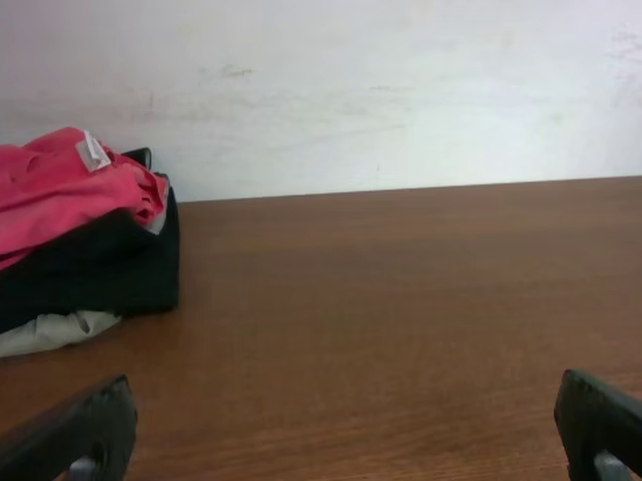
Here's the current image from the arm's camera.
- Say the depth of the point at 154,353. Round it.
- 36 centimetres.
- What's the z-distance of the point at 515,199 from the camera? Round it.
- 60 centimetres.
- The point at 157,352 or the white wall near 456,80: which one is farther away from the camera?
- The white wall near 456,80.
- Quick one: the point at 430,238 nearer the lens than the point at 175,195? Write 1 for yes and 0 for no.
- 1
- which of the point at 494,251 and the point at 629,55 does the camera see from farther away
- The point at 629,55.
